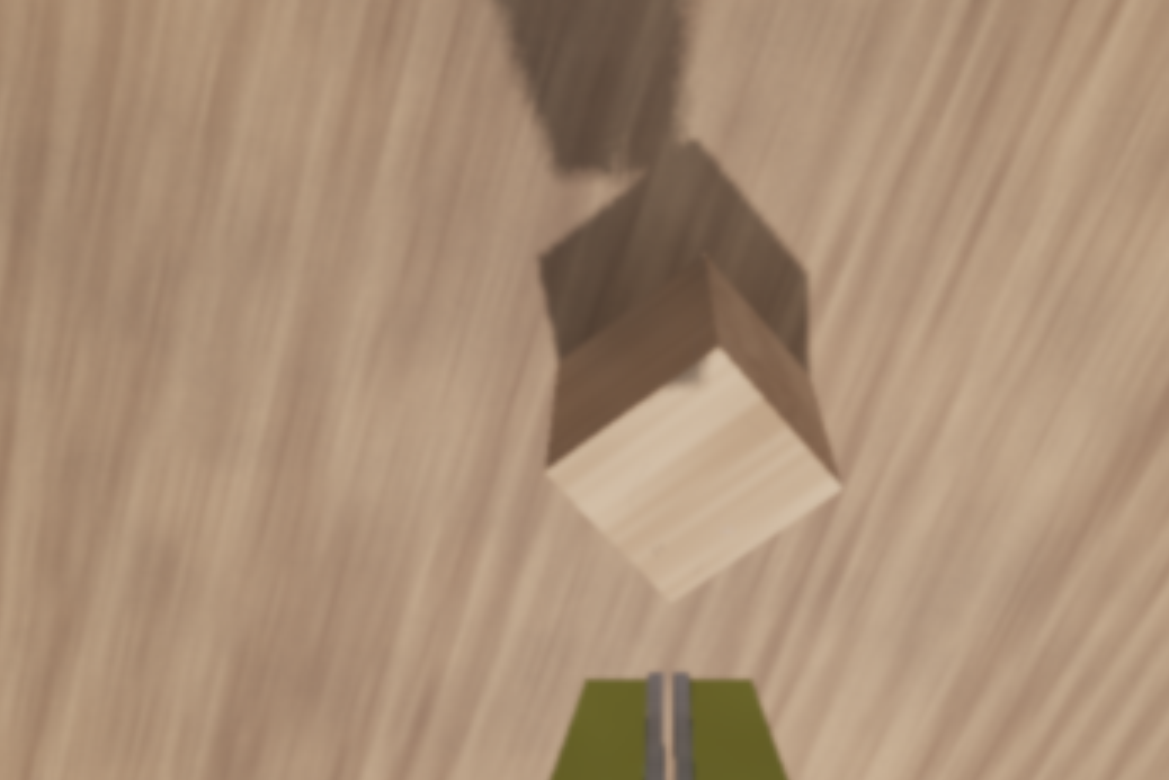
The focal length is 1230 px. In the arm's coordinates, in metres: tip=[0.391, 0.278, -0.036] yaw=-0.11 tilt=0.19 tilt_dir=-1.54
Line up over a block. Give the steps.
Block: pixel (687, 430)
Spot straight below the gripper: (659, 508)
Offset right in the picture ≈ 0.004 m
Offset up in the picture ≈ 0.012 m
Picture right, in the arm's axes = (cos(yaw), sin(yaw)) = (cos(-0.11), sin(-0.11)) = (0.994, -0.110)
Picture up, in the arm's axes = (-sin(yaw), cos(yaw)) = (0.110, 0.994)
Move = offset right · picture right + offset up · picture up = 0.004 · (0.994, -0.110) + 0.012 · (0.110, 0.994) = (0.005, 0.011) m
Target = tip + move = (0.391, 0.278) + (0.005, 0.011) = (0.396, 0.289) m
Length of the move = √(0.005² + 0.011²) = 0.012 m
Lined up before moving (within 0.02 m)? 0.012 < 0.02, so yes
